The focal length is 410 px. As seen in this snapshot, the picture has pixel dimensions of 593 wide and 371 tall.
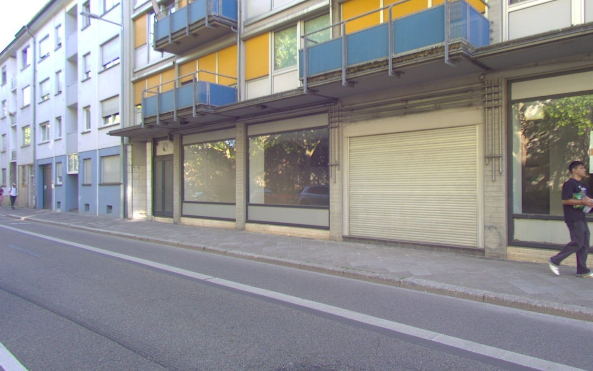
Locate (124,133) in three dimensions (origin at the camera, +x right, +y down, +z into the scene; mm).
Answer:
(-7029, -2073, 17323)

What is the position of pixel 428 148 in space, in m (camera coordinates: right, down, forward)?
(2.88, -0.79, 8.80)

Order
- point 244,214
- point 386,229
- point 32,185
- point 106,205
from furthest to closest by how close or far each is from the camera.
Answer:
1. point 32,185
2. point 106,205
3. point 244,214
4. point 386,229

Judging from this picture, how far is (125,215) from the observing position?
19321mm

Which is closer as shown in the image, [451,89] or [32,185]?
[451,89]

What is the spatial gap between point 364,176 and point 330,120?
172cm

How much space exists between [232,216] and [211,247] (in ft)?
10.4

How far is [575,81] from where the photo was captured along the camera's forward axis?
22.4 feet

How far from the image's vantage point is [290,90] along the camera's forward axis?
406 inches

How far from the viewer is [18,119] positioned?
3343 cm

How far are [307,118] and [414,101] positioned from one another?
10.9 feet

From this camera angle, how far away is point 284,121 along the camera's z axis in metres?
12.0

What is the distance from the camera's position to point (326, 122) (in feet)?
35.6

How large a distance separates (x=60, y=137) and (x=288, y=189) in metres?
16.6

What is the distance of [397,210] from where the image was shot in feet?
30.5

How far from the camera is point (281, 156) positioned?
19.7m

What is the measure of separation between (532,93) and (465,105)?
1.26 m

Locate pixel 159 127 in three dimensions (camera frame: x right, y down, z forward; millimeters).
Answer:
(-4980, -2074, 15394)

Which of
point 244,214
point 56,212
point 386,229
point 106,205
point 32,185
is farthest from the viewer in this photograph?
point 32,185

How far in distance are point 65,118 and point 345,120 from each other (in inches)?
846

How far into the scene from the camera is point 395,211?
367 inches

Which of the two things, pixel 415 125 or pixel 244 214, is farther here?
pixel 244 214

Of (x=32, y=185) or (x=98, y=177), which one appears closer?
(x=98, y=177)
